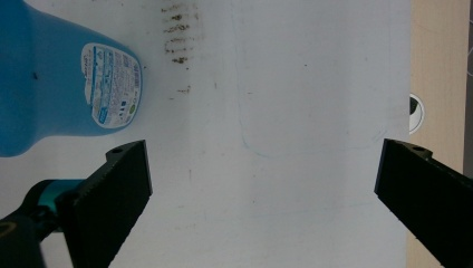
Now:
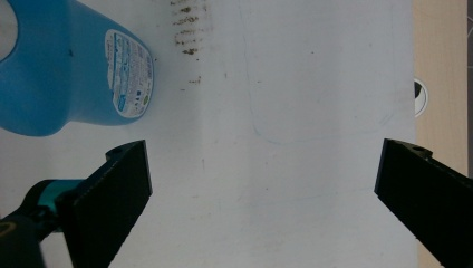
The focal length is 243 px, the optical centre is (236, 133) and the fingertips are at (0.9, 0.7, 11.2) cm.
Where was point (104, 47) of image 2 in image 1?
[80, 63]
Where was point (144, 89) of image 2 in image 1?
[130, 99]
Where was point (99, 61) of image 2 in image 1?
[74, 78]
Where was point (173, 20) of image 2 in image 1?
[163, 28]
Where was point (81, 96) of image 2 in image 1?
[53, 115]
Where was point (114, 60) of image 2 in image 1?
[93, 74]
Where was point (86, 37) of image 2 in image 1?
[56, 56]
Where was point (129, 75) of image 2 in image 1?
[112, 87]
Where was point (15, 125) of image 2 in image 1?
out of view
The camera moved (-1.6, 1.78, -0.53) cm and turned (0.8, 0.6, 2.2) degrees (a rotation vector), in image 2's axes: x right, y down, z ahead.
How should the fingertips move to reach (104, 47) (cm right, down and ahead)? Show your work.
In image 1: (80, 63)
Lens distortion: small
Corrected for the turn = (80, 63) rotated by (-0.8, -0.6, -2.2) degrees = (74, 72)
Disparity in x = 74 - 104 = -30 px
Pixels from centre = 74 - 236 = -162 px
Depth = (focal length * move right - pixels from centre * move ahead) / disparity = (243 * (-1.6) - (-162) * (-0.53)) / (-30) = (-388.8 - 85.86) / (-30) = -474.66 / (-30) = 15.8 cm
Right of the camera = (x - centre x) * depth / focal length = (104 - 236) * 15.8 / 243 = -8.6 cm
Down from the camera = (y - centre y) * depth / focal length = (47 - 133) * 15.8 / 243 = -5.6 cm
Offset = (right, down, depth) - fingertips = (-8.6, -5.6, 15.8) - (0.9, 0.7, 11.2) = (-9.5, -6.3, 4.6) cm
If I closed now, would that point be between the fingertips? no
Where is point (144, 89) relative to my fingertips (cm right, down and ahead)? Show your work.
In image 1: (130, 99)
Lens distortion: small
Corrected for the turn = (130, 99) rotated by (-0.8, -0.6, -2.2) degrees = (126, 106)
Disparity in x = 126 - 144 = -18 px
Pixels from centre = 126 - 236 = -110 px
Depth = (focal length * move right - pixels from centre * move ahead) / disparity = (243 * (-1.6) - (-110) * (-0.53)) / (-18) = (-388.8 - 58.3) / (-18) = -447.1 / (-18) = 24.8 cm
Right of the camera = (x - centre x) * depth / focal length = (144 - 236) * 24.8 / 243 = -9.4 cm
Down from the camera = (y - centre y) * depth / focal length = (89 - 133) * 24.8 / 243 = -4.5 cm
Offset = (right, down, depth) - fingertips = (-9.4, -4.5, 24.8) - (0.9, 0.7, 11.2) = (-10.3, -5.2, 13.6) cm
If I closed now, would that point be between the fingertips? no
